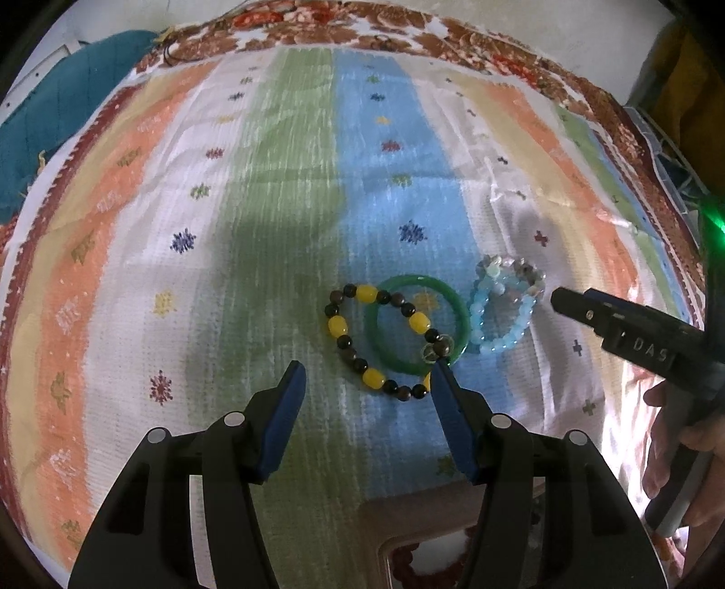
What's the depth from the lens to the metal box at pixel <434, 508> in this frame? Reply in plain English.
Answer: It's about 14 cm away.
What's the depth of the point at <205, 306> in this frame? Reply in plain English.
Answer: It's about 17 cm away.
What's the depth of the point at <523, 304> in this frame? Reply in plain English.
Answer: It's about 21 cm away.
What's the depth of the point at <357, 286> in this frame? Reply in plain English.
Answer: It's about 19 cm away.
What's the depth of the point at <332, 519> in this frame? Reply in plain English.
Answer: It's about 13 cm away.
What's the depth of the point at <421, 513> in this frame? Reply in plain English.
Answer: It's about 14 cm away.
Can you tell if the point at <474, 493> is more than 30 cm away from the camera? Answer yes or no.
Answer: no
